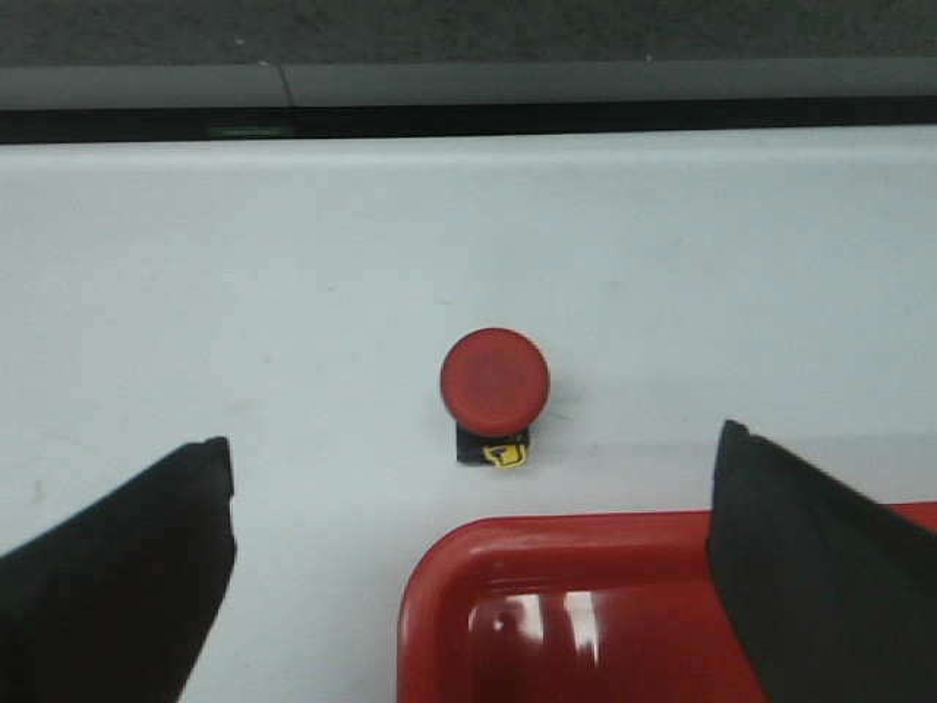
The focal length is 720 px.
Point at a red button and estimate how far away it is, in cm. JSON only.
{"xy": [497, 381], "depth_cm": 23.5}
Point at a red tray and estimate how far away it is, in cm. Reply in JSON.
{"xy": [441, 588], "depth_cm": 25.4}
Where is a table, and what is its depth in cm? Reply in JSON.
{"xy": [295, 293], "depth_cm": 32.4}
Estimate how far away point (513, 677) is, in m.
0.268
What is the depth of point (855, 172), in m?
0.354
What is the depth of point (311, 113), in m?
0.344
